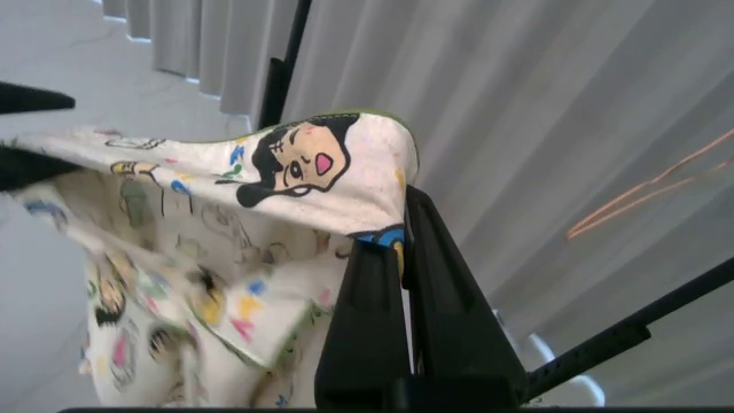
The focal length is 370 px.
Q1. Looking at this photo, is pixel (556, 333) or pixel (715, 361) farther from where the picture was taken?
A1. Pixel (556, 333).

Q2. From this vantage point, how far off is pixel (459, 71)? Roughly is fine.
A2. 1.1 m.

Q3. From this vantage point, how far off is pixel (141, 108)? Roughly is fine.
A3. 1.5 m.

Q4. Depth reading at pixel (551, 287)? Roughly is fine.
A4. 1.2 m.

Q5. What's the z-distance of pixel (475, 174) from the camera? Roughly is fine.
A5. 1.2 m.

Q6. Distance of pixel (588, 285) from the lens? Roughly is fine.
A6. 1.1 m.

